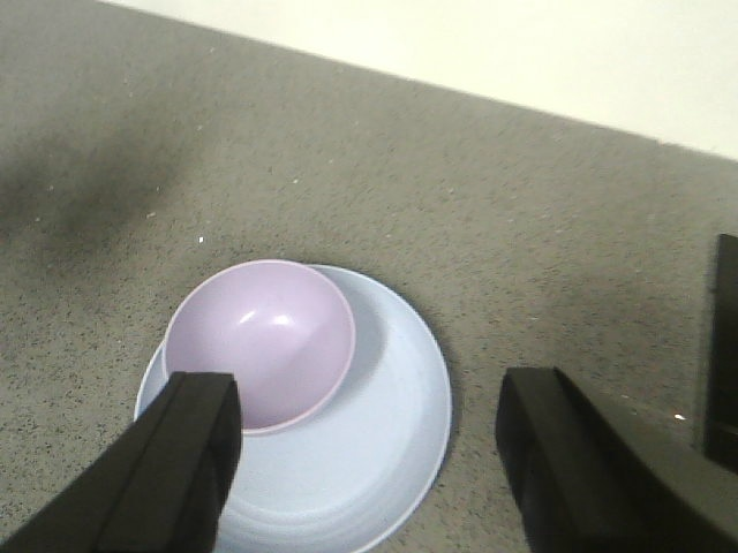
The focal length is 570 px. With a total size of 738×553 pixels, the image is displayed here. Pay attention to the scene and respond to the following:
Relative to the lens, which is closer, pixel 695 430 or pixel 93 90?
pixel 695 430

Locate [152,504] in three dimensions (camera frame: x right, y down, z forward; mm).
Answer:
(-29, 32, 76)

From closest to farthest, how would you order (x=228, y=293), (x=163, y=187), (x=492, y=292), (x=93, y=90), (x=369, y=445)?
(x=369, y=445) → (x=228, y=293) → (x=492, y=292) → (x=163, y=187) → (x=93, y=90)

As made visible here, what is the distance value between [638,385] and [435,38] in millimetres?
384

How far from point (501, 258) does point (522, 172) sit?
0.109 m

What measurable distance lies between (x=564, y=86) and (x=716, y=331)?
273 millimetres

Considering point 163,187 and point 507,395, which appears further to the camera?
point 163,187

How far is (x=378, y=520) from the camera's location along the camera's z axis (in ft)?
1.193

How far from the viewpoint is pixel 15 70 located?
65.1 centimetres

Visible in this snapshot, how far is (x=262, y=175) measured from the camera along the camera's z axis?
0.562m

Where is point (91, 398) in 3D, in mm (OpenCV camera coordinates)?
(-210, 106, 433)

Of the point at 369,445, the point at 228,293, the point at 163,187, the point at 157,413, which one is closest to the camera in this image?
the point at 157,413

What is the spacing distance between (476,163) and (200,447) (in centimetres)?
51.5

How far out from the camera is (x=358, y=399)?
42.4 centimetres

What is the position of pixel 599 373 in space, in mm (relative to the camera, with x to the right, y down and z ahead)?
(177, 90, 444)

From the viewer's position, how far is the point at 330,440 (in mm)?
408

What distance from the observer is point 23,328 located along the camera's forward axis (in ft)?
1.528

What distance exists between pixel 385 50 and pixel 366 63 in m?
0.032

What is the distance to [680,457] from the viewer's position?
8.1 centimetres

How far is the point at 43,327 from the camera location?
467 mm

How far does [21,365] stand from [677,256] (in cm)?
55.3

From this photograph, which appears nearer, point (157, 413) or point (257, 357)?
point (157, 413)

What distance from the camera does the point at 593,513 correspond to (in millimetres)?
77
